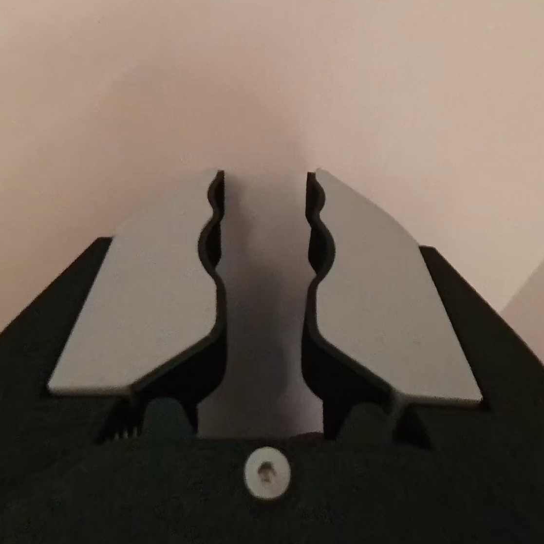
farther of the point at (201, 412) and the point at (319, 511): point at (201, 412)
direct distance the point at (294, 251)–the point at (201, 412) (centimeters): 6.3
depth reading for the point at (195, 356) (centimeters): 7.3
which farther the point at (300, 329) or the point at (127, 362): point at (300, 329)
